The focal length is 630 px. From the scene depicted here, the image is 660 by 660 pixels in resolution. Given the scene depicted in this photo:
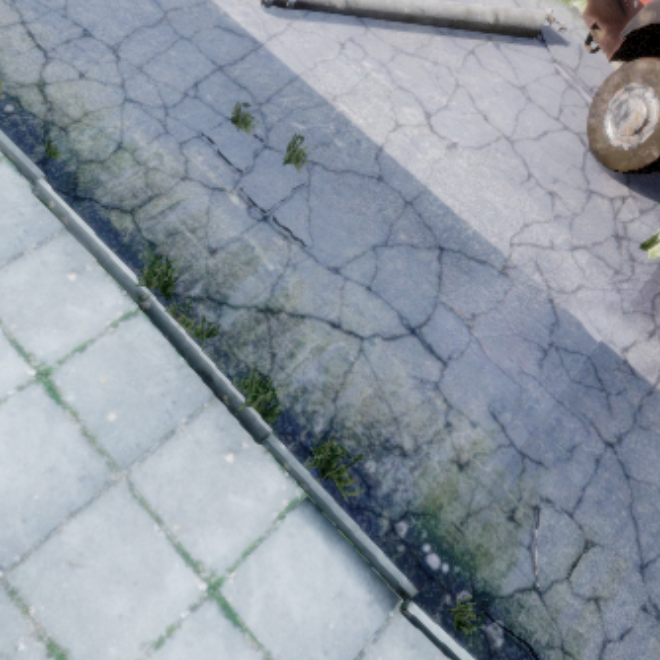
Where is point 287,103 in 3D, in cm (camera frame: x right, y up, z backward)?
(-50, 257, -696)

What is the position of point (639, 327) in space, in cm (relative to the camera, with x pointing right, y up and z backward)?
(308, 8, -716)

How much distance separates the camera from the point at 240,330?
5.44m

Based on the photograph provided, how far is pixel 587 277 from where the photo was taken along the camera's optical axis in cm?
725

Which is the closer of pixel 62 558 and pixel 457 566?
pixel 62 558

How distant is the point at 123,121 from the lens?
6025 millimetres

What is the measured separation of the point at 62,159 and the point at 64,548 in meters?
3.47

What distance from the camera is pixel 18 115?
5602 millimetres

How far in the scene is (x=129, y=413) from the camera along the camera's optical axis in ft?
15.6

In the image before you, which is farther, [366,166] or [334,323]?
[366,166]

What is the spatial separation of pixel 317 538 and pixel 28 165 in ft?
13.1

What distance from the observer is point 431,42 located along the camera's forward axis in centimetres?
843

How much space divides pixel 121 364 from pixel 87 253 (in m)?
1.09

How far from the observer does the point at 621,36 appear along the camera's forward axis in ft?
25.0

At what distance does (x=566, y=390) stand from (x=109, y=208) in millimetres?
4563

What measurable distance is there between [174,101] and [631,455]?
5.54 meters

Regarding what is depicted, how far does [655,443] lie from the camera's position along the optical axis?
6.49 metres

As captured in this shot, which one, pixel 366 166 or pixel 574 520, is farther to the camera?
pixel 366 166

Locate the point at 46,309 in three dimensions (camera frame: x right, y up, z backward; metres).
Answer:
(-2.33, 0.17, -4.87)

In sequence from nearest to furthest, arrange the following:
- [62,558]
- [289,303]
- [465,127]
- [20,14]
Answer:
[62,558] < [289,303] < [20,14] < [465,127]

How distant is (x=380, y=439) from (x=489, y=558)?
1.17 m

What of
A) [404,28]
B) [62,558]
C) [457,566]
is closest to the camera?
[62,558]

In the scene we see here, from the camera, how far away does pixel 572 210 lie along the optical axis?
25.3 ft
